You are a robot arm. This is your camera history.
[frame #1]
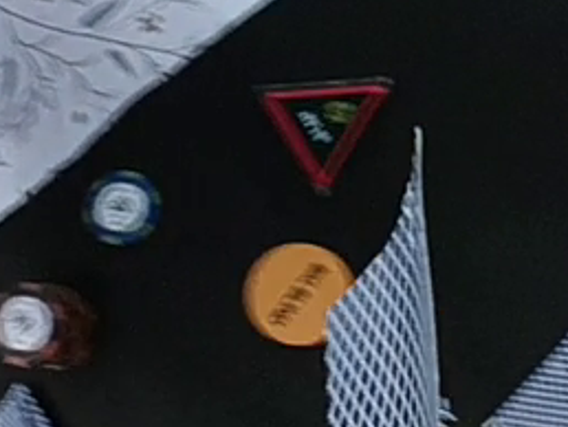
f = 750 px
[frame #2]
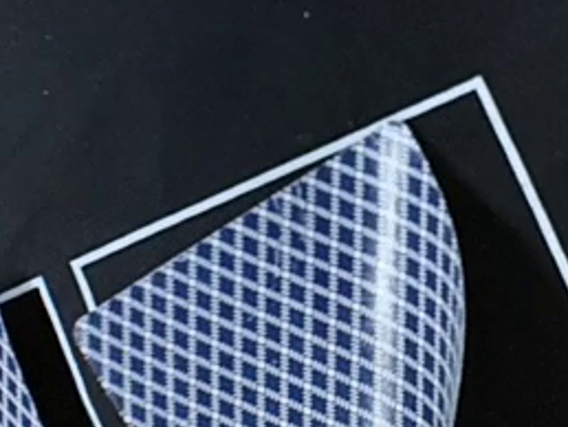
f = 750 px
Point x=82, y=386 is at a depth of 0.12 meters.
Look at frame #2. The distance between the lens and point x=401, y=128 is 0.10 meters.
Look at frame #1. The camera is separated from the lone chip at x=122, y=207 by 0.39 meters.
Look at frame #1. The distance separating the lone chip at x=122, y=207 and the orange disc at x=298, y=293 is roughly 0.11 meters.
